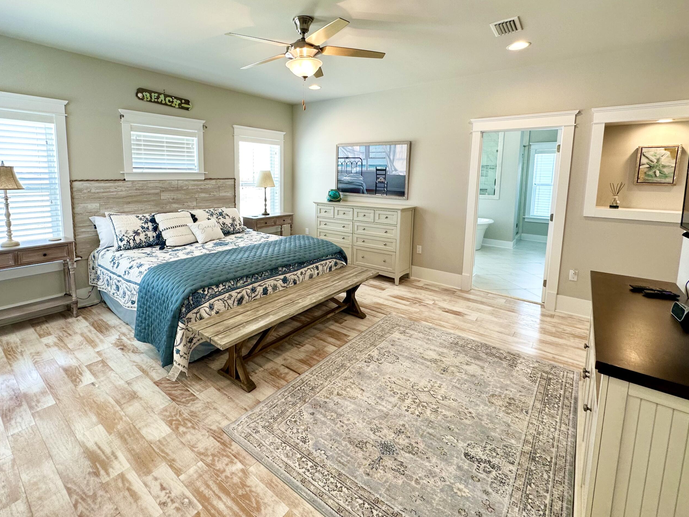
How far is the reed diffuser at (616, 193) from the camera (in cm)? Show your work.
Edges: (617, 183), (616, 208)
Physical size ≈ 25.9 cm
Apparent size = √((617 - 616)² + (208 - 183)²) = 25 px
Focal length ≈ 330 px
Depth = focal length × physical size / apparent size = 330 × 25.9 / 25 = 341.9 cm
